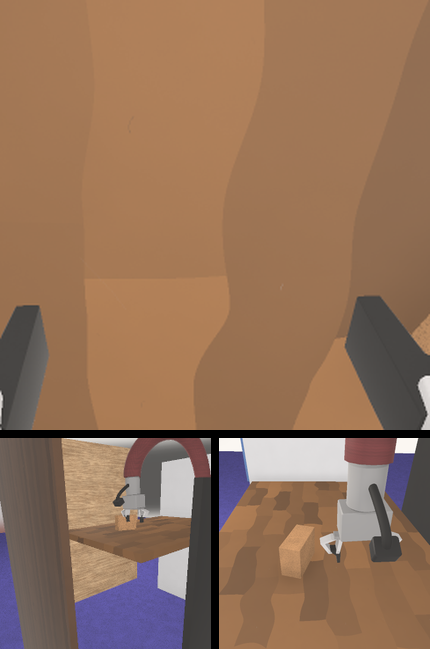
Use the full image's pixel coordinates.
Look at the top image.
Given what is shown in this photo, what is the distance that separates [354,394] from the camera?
24.0cm

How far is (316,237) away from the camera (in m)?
0.181

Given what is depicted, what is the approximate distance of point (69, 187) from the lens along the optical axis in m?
0.158

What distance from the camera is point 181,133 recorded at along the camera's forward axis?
15.0 cm

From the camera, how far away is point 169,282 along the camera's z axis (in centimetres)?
18.9

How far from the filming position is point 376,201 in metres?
0.173

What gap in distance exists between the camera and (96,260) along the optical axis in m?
0.179

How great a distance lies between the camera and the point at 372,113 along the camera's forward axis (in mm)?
153

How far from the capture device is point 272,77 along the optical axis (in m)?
0.142
